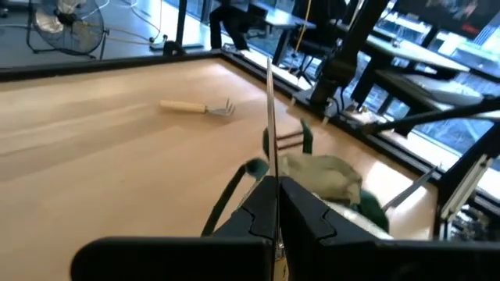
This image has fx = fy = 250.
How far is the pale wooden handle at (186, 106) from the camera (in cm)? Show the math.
Actual size ~ 9.3 cm
Endpoints: (160, 103), (206, 109)
Apparent size = sqrt((206 - 160)**2 + (109 - 103)**2) = 46 px
Distance from the camera = focal length * actual size / apparent size = 250 * 9.3 / 46 = 50.5 cm
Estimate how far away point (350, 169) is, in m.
0.28
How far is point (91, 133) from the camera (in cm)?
41.0
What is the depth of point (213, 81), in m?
0.70
